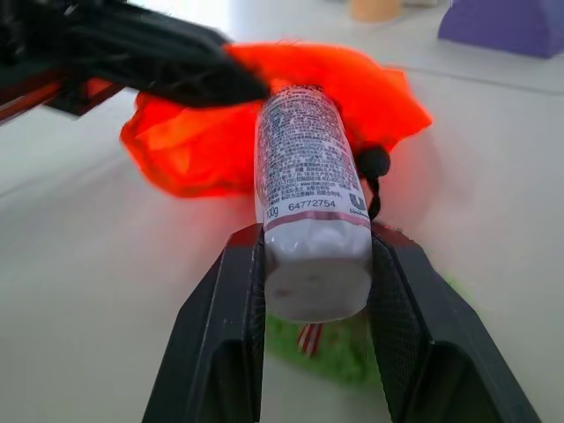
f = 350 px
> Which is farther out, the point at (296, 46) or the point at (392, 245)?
point at (296, 46)
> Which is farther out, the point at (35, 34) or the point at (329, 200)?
point at (35, 34)
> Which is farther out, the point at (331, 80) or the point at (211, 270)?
point at (331, 80)
